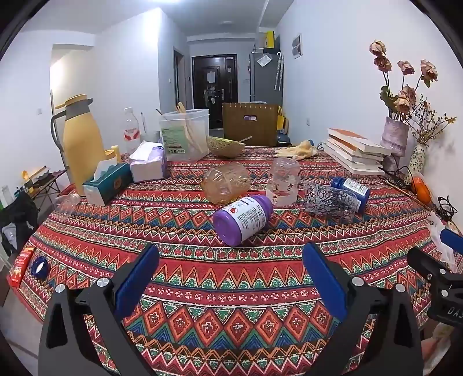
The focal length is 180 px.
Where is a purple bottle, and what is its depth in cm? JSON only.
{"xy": [245, 217], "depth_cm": 26.3}
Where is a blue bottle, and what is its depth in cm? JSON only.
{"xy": [360, 191], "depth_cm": 31.4}
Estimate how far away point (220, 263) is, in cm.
25.6
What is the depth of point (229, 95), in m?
4.17
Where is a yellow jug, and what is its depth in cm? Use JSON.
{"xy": [82, 148], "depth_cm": 36.9}
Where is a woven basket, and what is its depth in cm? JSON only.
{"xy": [219, 146], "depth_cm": 57.8}
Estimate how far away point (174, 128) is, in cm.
54.4
